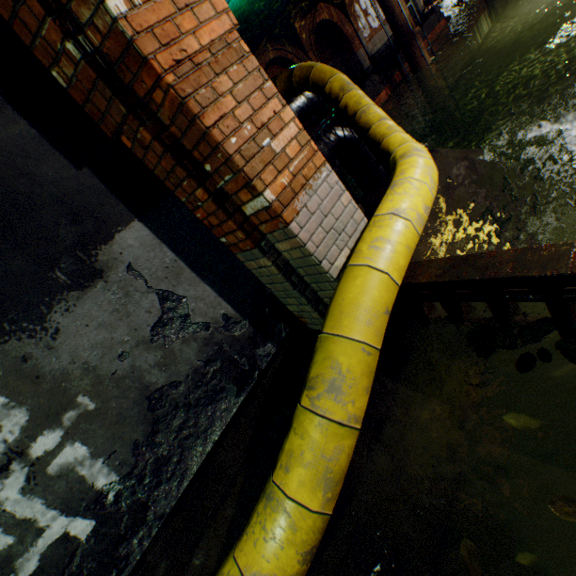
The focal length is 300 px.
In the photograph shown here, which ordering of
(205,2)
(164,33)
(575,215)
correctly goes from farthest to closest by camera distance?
1. (575,215)
2. (205,2)
3. (164,33)

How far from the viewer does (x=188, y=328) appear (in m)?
2.34

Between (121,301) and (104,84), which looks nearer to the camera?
(104,84)

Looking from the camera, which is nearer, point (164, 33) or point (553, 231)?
point (164, 33)

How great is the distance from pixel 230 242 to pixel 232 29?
1.35m

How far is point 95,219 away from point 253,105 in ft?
4.19

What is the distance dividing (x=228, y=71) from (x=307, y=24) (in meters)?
18.0

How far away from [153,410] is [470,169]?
166 inches

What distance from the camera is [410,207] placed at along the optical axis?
227 cm

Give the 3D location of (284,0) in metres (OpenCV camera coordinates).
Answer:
(-0.10, -9.66, 10.06)

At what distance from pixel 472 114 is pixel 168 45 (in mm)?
21209

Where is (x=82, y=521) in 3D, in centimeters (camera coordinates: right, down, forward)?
(-129, 147, 192)

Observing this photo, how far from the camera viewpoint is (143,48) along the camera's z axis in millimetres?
1541

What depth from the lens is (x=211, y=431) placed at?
2414 millimetres

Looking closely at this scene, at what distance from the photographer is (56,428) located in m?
1.86

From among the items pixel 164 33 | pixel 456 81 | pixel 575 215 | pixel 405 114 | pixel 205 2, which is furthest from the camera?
pixel 456 81

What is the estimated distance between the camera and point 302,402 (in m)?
1.87

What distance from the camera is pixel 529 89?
15.4 metres

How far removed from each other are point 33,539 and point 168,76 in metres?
2.76

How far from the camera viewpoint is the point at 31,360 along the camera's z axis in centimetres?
180

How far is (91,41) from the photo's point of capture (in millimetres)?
1632

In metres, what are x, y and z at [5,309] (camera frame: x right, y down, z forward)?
(-1.61, 0.12, 1.74)

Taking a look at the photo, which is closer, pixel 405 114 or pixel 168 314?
pixel 168 314
